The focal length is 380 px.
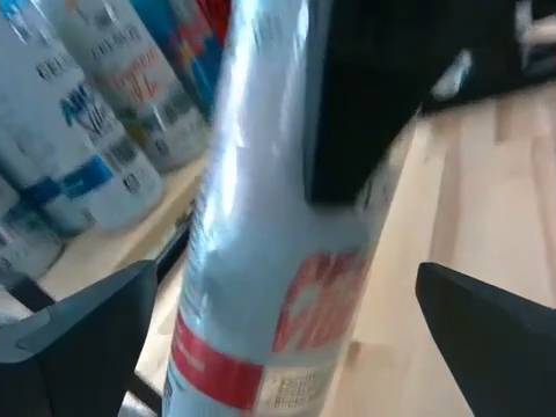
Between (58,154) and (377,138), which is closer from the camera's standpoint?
(377,138)

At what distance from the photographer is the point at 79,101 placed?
0.679 feet

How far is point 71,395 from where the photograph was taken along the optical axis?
0.06m

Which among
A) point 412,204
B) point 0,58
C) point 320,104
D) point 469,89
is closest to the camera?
point 320,104

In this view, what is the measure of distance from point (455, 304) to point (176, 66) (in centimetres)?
29.3

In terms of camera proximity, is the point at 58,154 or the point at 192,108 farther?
the point at 192,108

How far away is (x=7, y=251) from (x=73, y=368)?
224 mm

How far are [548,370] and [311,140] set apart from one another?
61 mm

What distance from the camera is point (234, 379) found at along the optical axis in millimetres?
102

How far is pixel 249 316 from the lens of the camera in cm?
9.8

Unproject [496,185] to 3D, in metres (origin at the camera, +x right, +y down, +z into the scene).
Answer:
(0.187, -0.019, 0.334)

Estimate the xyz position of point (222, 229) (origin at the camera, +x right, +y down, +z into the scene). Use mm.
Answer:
(-14, 6, 97)

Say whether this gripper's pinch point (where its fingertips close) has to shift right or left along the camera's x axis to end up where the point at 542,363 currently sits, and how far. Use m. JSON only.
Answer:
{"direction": "right", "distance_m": 0.044}

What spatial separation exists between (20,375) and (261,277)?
0.182ft

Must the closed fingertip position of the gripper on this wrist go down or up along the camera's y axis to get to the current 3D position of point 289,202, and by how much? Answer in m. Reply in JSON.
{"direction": "up", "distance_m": 0.022}

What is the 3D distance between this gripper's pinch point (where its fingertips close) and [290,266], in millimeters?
17

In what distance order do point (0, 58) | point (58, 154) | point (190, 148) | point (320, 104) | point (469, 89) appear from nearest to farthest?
point (320, 104)
point (0, 58)
point (58, 154)
point (190, 148)
point (469, 89)

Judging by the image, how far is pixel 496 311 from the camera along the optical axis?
0.08 metres

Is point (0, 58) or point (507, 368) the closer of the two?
point (507, 368)

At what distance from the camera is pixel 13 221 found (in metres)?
0.24

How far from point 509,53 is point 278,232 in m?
0.45

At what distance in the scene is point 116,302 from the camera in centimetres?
7.8

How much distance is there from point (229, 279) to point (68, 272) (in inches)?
7.18

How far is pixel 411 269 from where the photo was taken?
12.00 inches

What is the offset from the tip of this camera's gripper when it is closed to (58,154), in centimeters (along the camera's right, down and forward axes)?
(-13.0, -5.1, 10.0)

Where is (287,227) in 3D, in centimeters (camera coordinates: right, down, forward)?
(0.2, 0.5, 9.2)

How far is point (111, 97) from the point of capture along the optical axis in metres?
0.26
